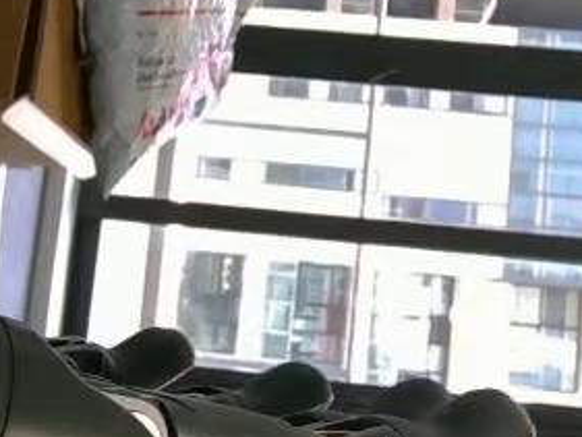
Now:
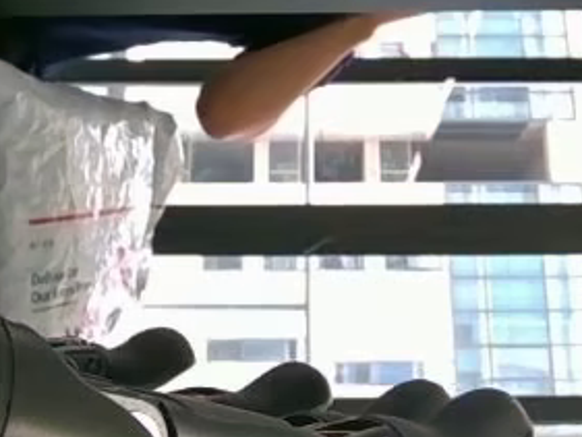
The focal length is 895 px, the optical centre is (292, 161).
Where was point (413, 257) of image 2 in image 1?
[479, 96]
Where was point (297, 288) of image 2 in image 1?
[360, 118]
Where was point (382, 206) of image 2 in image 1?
[452, 42]
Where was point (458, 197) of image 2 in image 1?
[531, 43]
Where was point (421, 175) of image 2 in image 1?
[495, 17]
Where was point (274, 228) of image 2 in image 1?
[342, 56]
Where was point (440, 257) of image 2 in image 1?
[506, 99]
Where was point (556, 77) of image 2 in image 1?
out of view
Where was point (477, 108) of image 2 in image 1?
out of view
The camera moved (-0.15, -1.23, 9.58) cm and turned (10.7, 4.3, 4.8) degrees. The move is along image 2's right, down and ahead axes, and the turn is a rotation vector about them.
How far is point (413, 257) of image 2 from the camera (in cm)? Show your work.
Match in image 1: (479, 96)
Lens distortion: small
Corrected for the turn = (479, 96) rotated by (-10.7, -4.3, -4.8) degrees = (411, 251)
Disparity in y = 251 - 257 = -6 px, too small to triangulate
Estimated depth ≈ 332.3 cm
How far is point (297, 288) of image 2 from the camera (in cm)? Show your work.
Match in image 1: (360, 118)
Lens distortion: small
Corrected for the turn = (360, 118) rotated by (-10.7, -4.3, -4.8) degrees = (296, 283)
Disparity in y = 283 - 288 = -5 px, too small to triangulate
Estimated depth ≈ 335.8 cm
